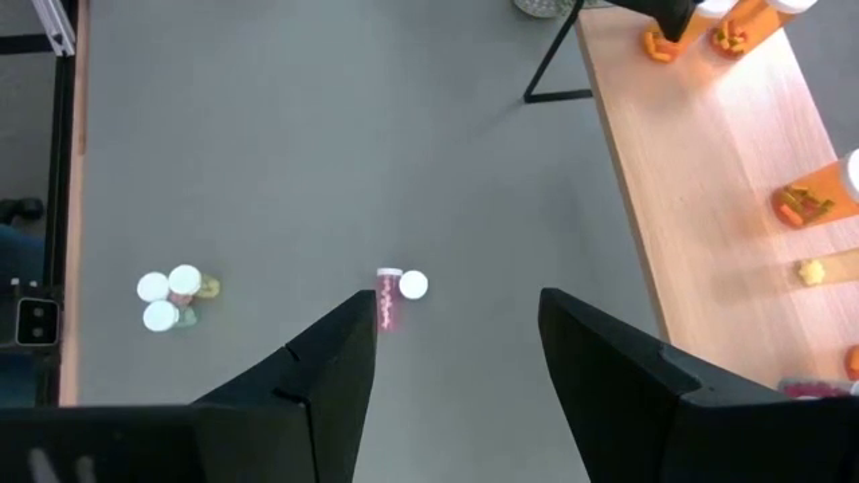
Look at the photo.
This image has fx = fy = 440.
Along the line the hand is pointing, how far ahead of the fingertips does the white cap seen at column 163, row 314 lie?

238 mm

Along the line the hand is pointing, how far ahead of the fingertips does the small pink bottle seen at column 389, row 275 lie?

315 mm

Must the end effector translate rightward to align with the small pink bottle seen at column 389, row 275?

no

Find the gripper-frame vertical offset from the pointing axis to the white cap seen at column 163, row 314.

down: 140 mm

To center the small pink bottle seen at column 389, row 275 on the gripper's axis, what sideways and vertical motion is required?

left: 48 mm; down: 138 mm

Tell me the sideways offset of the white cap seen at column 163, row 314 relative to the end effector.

left: 242 mm

